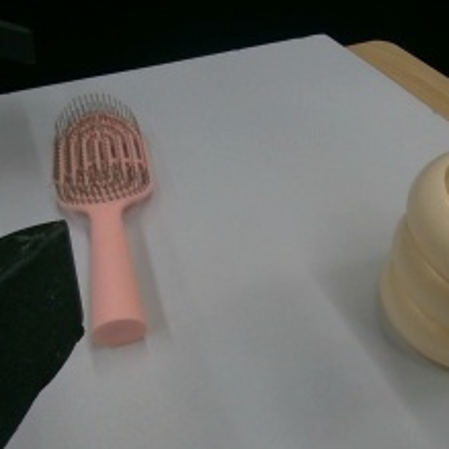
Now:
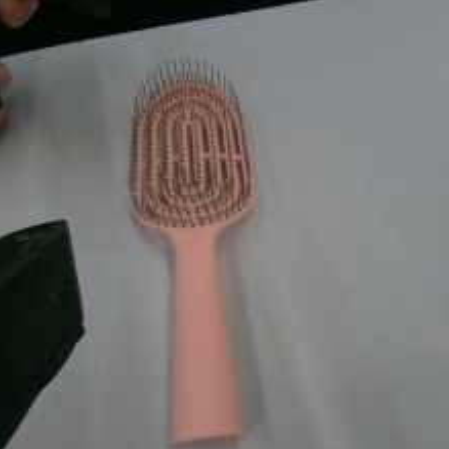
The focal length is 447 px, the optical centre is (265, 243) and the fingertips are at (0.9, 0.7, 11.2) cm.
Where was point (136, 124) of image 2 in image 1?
[57, 143]
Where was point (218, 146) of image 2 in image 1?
[123, 154]
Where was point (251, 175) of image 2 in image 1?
[149, 172]
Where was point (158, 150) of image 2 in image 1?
[76, 159]
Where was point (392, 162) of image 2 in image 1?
[257, 158]
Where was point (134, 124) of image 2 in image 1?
[55, 142]
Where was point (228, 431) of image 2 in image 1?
[133, 317]
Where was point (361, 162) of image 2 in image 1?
[234, 159]
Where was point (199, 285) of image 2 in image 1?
[109, 236]
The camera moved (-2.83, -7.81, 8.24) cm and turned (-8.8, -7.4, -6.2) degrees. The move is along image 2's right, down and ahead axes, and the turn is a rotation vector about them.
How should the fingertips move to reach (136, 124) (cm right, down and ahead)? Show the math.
In image 1: (57, 143)
Lens distortion: small
With the camera's turn undone = (57, 143) rotated by (8.8, 7.4, 6.2) degrees = (131, 55)
Shift in y = 55 - 124 = -69 px
Pixels from centre = 55 - 243 = -188 px
Depth = (focal length * move down - pixels from centre * move ahead) / shift = (447 * (-7.81) - (-188) * 8.24) / (-69) = (-3491.07 - (-1549.12)) / (-69) = -1941.95 / (-69) = 28.1 cm
Right of the camera = (x - centre x) * depth / focal length = (136 - 265) * 28.1 / 447 = -8.1 cm
Down from the camera = (y - centre y) * depth / focal length = (124 - 243) * 28.1 / 447 = -7.5 cm
From the fingertips = (right, down, depth) - fingertips = (-8.1, -7.5, 28.1) - (0.9, 0.7, 11.2) = (-9.0, -8.2, 16.9) cm
Between the fingers? no
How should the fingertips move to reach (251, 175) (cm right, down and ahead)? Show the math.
In image 1: (149, 172)
Lens distortion: small
With the camera's turn undone = (149, 172) rotated by (8.8, 7.4, 6.2) degrees = (218, 93)
Shift in y = 93 - 175 = -82 px
Pixels from centre = 93 - 243 = -150 px
Depth = (focal length * move down - pixels from centre * move ahead) / shift = (447 * (-7.81) - (-150) * 8.24) / (-82) = (-3491.07 - (-1236)) / (-82) = -2255.07 / (-82) = 27.5 cm
Right of the camera = (x - centre x) * depth / focal length = (251 - 265) * 27.5 / 447 = -0.9 cm
Down from the camera = (y - centre y) * depth / focal length = (175 - 243) * 27.5 / 447 = -4.2 cm
From the fingertips = (right, down, depth) - fingertips = (-0.9, -4.2, 27.5) - (0.9, 0.7, 11.2) = (-1.8, -4.9, 16.3) cm
Between the fingers? no
